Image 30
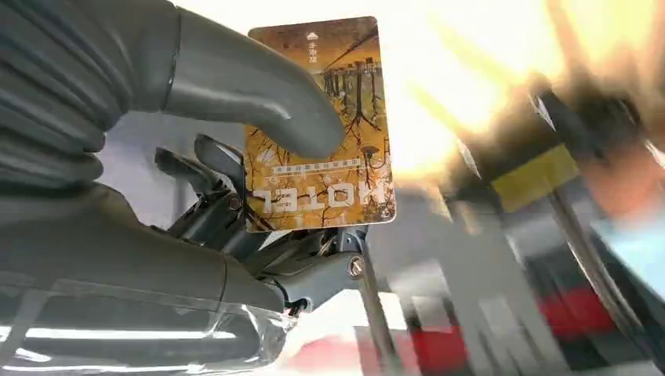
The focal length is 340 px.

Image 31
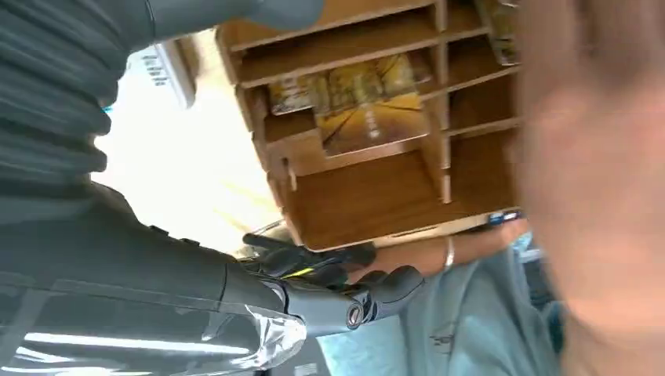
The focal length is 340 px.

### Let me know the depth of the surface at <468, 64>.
The distance from the camera to the surface at <468, 64> is 16.6 cm.

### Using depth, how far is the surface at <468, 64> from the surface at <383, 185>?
The real-world distance between the surface at <468, 64> and the surface at <383, 185> is approximately 11.8 cm.

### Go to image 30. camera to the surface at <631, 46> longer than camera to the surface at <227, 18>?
yes

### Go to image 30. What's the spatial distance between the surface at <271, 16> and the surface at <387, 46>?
The estimated distance from the surface at <387, 46> to the surface at <271, 16> is 8.2 cm.

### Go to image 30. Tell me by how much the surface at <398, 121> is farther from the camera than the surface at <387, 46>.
The depth gap between the surface at <387, 46> and the farther surface at <398, 121> is 8.0 cm.

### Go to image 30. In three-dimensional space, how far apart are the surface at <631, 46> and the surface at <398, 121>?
distance from the surface at <631, 46> to the surface at <398, 121> is roughly 20.2 cm

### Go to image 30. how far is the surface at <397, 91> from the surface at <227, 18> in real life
Taking depth into account, the surface at <227, 18> and the surface at <397, 91> are 14.4 cm apart.

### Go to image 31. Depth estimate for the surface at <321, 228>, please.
The image puts the surface at <321, 228> at a depth of 26.6 cm.

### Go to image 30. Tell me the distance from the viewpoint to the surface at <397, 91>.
The distance from the camera to the surface at <397, 91> is 28.0 cm.

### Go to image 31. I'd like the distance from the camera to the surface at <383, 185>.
The distance between the lens and the surface at <383, 185> is 26.5 cm.

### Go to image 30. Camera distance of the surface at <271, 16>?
The camera sees the surface at <271, 16> at a depth of 19.9 cm.

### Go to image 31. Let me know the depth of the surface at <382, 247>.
The z-distance from the camera to the surface at <382, 247> is 57.9 cm.

